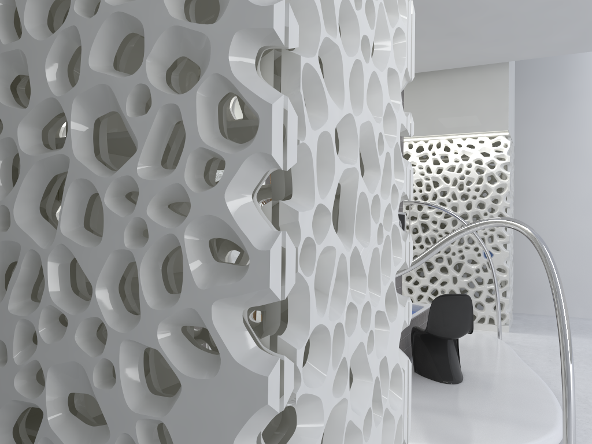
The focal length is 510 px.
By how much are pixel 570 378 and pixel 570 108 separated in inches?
337

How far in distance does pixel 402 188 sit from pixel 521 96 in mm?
9303

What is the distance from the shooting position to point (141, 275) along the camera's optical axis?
3.94ft

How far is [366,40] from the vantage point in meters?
1.63

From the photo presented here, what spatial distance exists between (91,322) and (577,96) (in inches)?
414

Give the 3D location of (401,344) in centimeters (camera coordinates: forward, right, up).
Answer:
(518, 107, -124)

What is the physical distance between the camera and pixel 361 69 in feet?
5.15

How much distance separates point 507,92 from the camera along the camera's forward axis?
25.4 feet

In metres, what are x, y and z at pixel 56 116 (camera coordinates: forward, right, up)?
(1.49, -0.70, 0.31)

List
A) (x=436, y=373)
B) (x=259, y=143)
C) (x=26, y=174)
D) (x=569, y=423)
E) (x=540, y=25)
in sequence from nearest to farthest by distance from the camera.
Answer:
(x=259, y=143)
(x=26, y=174)
(x=569, y=423)
(x=436, y=373)
(x=540, y=25)

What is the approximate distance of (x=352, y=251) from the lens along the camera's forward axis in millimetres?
1493

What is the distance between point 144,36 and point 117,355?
78 cm

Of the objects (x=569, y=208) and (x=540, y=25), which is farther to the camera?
(x=569, y=208)

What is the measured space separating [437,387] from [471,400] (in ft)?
1.32

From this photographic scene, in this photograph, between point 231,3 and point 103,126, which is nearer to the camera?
point 231,3

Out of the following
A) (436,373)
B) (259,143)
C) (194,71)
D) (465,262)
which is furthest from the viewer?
(465,262)

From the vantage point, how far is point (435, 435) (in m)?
3.55

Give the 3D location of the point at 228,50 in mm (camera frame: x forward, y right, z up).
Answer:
(1105, -146, 371)

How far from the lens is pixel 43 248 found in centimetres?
135

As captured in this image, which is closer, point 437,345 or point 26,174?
point 26,174

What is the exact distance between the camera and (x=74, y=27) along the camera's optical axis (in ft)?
4.33

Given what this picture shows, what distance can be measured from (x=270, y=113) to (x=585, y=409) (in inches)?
188

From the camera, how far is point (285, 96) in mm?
1122
